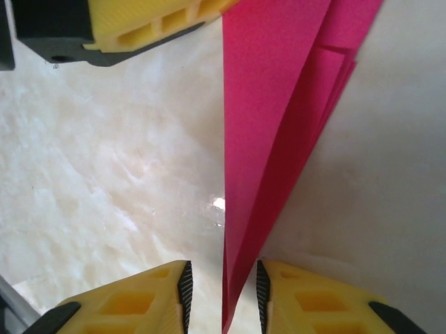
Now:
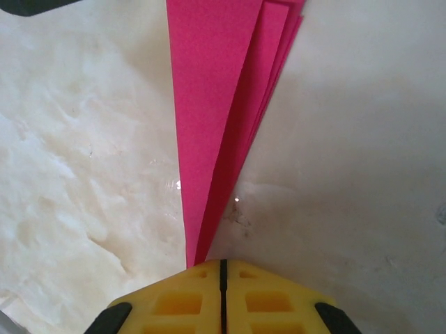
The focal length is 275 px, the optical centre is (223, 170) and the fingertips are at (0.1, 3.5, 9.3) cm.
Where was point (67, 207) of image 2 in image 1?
[130, 257]
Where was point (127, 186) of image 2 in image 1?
[187, 244]
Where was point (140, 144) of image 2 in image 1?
[200, 207]
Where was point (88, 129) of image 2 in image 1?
[151, 190]
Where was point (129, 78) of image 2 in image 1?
[190, 147]
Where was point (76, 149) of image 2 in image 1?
[139, 206]
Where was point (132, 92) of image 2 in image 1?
[192, 160]
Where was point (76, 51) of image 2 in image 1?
[142, 121]
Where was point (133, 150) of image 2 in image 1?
[193, 212]
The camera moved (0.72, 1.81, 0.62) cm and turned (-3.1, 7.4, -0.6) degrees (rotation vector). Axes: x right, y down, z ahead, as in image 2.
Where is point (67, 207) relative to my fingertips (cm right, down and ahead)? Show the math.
Same point in image 1: (130, 257)
Lens distortion: small
Without the rotation = (130, 257) rotated by (3.1, -7.4, 0.6) degrees = (89, 244)
Parallax in y = 244 - 207 = 37 px
Pixels from centre = 244 - 170 = 74 px
Depth = (focal length × move down - pixels from centre × move ahead) / parallax = (275 × 1.81 - 74 × 0.62) / 37 = (497.75 - 45.88) / 37 = 451.87 / 37 = 12.2 cm
Right of the camera = (x - centre x) × depth / focal length = (67 - 223) × 12.2 / 275 = -6.9 cm
Down from the camera = (y - centre y) × depth / focal length = (207 - 170) × 12.2 / 275 = 1.6 cm
Offset = (right, down, depth) - fingertips = (-6.9, 1.6, 12.2) - (0.1, 3.5, 9.3) = (-7.0, -1.9, 2.9) cm
Between the fingers? no
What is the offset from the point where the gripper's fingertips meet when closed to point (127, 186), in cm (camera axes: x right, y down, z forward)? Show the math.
Same point in image 1: (187, 244)
Lens distortion: small
Without the rotation = (187, 244) rotated by (3.1, -7.4, 0.6) degrees = (150, 229)
Parallax in y = 229 - 186 = 43 px
Pixels from centre = 229 - 170 = 59 px
Depth = (focal length × move down - pixels from centre × move ahead) / parallax = (275 × 1.81 - 59 × 0.62) / 43 = (497.75 - 36.58) / 43 = 461.17 / 43 = 10.7 cm
Right of the camera = (x - centre x) × depth / focal length = (127 - 223) × 10.7 / 275 = -3.7 cm
Down from the camera = (y - centre y) × depth / focal length = (186 - 170) × 10.7 / 275 = 0.6 cm
Offset = (right, down, depth) - fingertips = (-3.7, 0.6, 10.7) - (0.1, 3.5, 9.3) = (-3.8, -2.9, 1.4) cm
Between the fingers? no
